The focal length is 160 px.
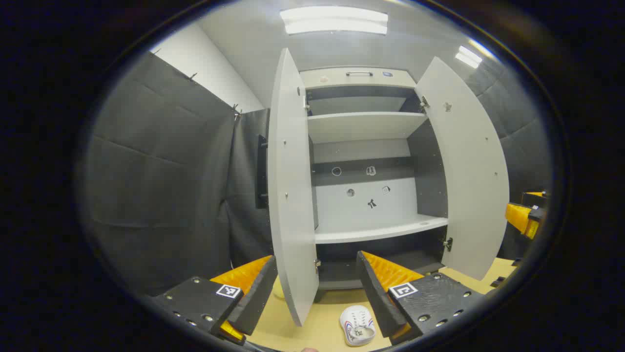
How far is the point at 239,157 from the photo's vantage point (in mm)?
1244

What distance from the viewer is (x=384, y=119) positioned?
22.69 inches

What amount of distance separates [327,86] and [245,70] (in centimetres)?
285.9

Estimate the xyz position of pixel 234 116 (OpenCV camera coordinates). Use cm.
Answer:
(-83.9, -72.6, 138.4)

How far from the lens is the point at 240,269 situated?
0.369 feet

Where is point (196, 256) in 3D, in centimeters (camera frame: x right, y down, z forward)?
(-77.3, 59.4, 68.2)

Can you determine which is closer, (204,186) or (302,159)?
(302,159)

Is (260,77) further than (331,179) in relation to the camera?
Yes

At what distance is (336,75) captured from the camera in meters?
0.59

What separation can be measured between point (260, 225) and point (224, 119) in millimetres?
1153

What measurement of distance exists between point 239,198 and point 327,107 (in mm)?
977

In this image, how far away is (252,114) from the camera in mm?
1388

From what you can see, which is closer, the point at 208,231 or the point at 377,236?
the point at 377,236

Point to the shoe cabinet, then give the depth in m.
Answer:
[364,127], 0.652 m

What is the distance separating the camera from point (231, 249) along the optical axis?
1.03 m

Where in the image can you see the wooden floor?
[322, 318]

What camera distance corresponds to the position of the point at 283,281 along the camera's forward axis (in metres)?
0.20

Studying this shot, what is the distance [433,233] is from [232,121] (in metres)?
1.86

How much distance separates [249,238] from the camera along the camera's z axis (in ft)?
3.43
